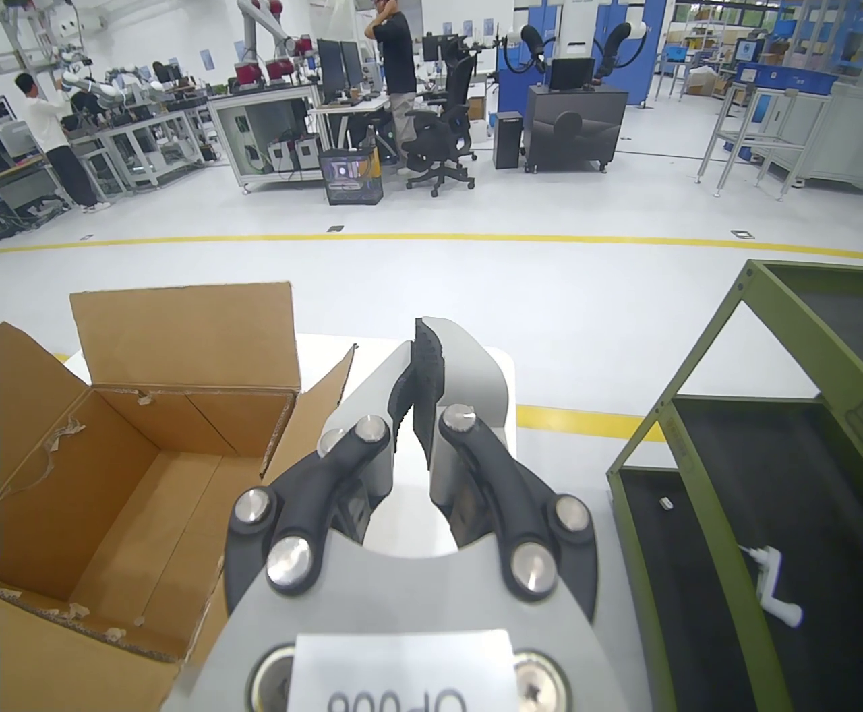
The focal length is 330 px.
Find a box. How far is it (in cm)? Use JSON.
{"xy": [124, 475], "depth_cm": 45.1}
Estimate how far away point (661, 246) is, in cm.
197.7
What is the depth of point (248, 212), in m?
2.96
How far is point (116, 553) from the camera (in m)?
0.40
